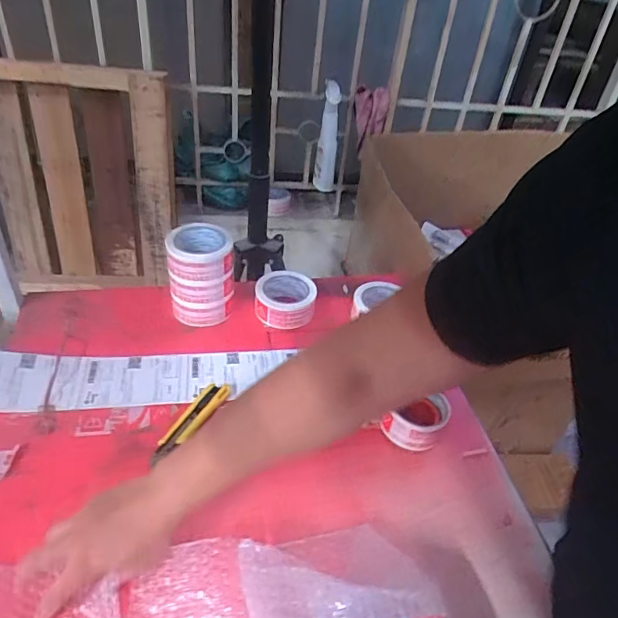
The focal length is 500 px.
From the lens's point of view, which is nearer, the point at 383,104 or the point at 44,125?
the point at 44,125

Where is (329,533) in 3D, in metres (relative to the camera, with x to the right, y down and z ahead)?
(0.025, 0.271, 0.603)

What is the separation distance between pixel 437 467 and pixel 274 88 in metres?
1.13

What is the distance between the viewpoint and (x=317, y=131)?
1447mm

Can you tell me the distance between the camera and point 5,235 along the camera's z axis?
1.26m

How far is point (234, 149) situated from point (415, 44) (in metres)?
0.57

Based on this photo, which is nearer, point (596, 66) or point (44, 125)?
point (44, 125)

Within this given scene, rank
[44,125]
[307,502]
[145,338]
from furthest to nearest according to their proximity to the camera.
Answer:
[44,125]
[145,338]
[307,502]

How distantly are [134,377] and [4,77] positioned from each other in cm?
77.8

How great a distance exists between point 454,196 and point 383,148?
0.859 feet

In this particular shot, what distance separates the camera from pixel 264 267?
3.600ft

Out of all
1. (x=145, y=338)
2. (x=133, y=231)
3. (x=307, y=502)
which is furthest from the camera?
(x=133, y=231)

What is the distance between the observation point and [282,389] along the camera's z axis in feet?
1.50

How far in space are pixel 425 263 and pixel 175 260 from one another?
821 mm

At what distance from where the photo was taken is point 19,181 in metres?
1.18

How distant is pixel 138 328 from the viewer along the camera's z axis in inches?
33.47

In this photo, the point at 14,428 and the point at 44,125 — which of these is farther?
the point at 44,125

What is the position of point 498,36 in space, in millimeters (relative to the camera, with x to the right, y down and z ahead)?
(512, -735, 1347)

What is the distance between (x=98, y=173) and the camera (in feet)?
4.21

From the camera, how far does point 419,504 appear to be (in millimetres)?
643

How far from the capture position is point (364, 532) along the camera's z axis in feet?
1.99

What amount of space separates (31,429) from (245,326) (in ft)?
1.19

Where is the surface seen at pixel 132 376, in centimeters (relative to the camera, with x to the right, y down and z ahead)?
(-26.7, 10.2, 75.6)
